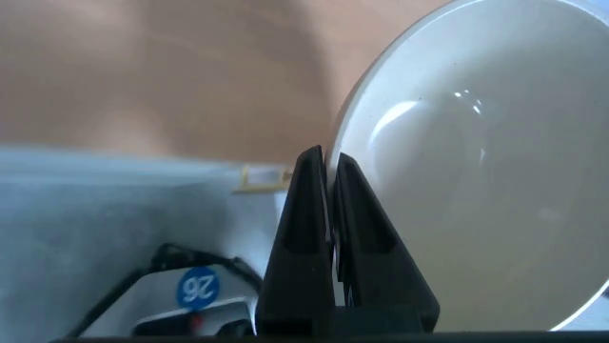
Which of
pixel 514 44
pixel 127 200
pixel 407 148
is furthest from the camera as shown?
pixel 127 200

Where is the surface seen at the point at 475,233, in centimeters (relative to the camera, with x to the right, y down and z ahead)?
(8.9, 3.1, 16.0)

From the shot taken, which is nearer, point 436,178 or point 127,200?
point 436,178

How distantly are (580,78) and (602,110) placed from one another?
0.02 meters

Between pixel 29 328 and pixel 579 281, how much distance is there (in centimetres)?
98.7

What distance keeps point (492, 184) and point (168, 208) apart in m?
0.86

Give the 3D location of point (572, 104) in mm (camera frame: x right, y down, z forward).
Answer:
(119, -31, 136)

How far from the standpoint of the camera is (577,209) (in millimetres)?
143

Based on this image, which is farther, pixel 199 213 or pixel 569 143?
pixel 199 213

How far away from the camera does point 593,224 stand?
0.14 metres

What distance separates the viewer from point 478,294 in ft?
0.49

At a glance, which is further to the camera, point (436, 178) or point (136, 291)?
point (136, 291)

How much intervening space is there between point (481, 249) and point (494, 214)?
0.063 ft

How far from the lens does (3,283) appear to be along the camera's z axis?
663 mm

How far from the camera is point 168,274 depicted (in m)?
0.68

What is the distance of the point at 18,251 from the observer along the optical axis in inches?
26.59

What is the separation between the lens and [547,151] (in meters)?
0.15

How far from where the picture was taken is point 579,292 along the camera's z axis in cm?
13.4

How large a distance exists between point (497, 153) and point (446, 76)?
49mm

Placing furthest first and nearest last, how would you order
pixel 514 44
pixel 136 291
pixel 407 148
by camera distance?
1. pixel 136 291
2. pixel 407 148
3. pixel 514 44

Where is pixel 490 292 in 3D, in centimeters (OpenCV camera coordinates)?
(9.1, 5.7, 14.9)

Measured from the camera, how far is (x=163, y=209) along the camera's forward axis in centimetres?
86.2

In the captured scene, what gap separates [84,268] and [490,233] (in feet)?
2.94
